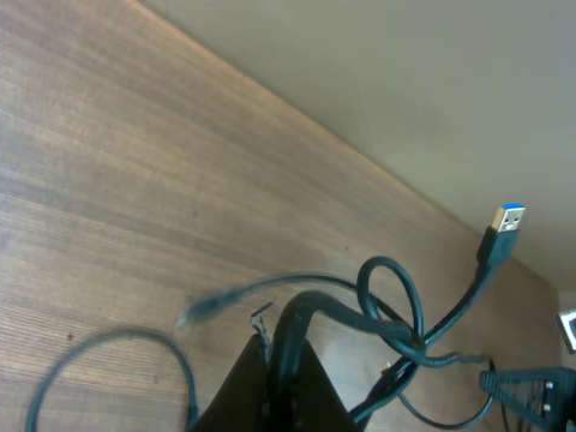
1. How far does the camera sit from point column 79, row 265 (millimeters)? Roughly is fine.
343 millimeters
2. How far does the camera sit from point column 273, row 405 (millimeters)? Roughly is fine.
71 millimeters
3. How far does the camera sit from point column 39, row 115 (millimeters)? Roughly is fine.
344 millimeters
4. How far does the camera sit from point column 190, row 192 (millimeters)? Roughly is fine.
421 millimeters
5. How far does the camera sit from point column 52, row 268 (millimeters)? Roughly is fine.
330 millimeters
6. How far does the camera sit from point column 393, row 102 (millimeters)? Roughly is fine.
495 millimeters
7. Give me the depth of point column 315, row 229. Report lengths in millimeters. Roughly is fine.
521 millimeters
